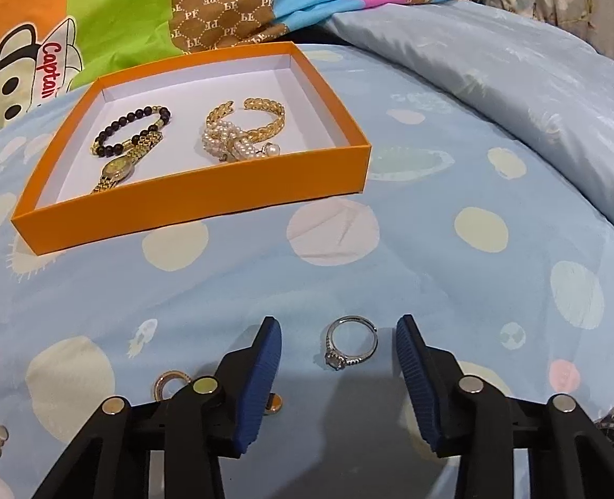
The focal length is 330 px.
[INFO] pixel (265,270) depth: 14.6 cm
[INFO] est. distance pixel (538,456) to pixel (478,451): 2.4 cm
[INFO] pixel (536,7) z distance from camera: 62.2 cm
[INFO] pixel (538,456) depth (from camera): 5.2 cm
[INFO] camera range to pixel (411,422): 10.4 cm
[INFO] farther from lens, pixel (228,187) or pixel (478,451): Pixel (228,187)
